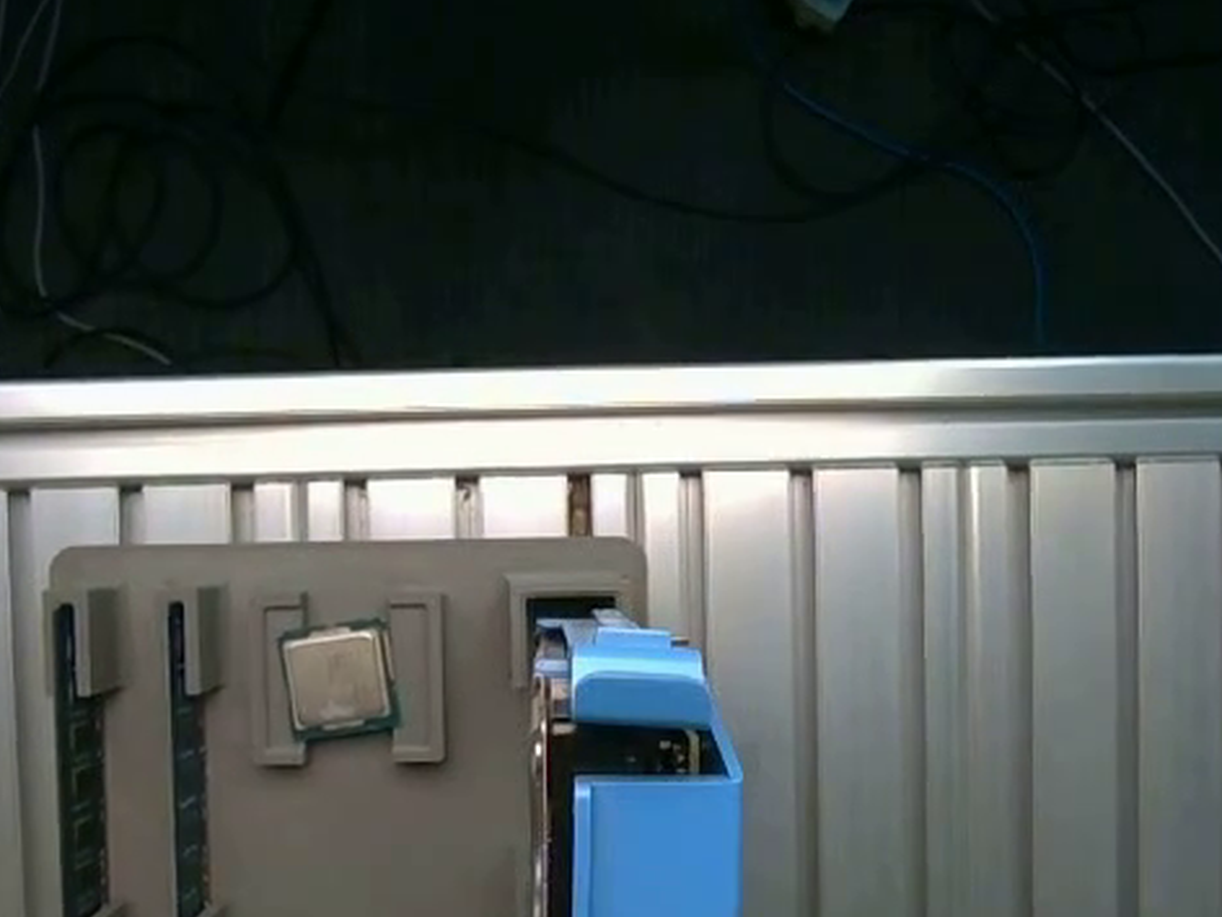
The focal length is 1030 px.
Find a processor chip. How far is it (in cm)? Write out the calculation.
Location: (340, 685)
Edges: (332, 628), (346, 733)
Size in the image = √((346 - 332)² + (733 - 628)²) = 106 px
Actual size ≈ 3.6 cm
Depth = focal length · actual size / size in the image = 1030 · 3.6 / 106 = 35.0 cm
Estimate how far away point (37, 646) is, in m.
0.362
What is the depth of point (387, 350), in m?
1.181
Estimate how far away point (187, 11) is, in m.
1.165
